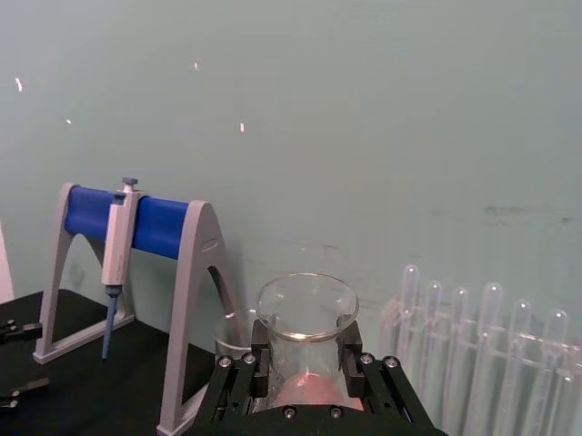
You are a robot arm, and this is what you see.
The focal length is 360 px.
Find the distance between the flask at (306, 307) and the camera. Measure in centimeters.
The flask at (306, 307) sits about 16.6 cm away.
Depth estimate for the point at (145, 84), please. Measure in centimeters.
Close to 55.4 cm.
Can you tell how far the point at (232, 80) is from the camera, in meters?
It's roughly 0.466 m from the lens.
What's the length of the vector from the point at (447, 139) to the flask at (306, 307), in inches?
About 10.2 in.
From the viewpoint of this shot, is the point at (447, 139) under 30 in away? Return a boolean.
true
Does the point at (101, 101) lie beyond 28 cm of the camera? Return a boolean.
true
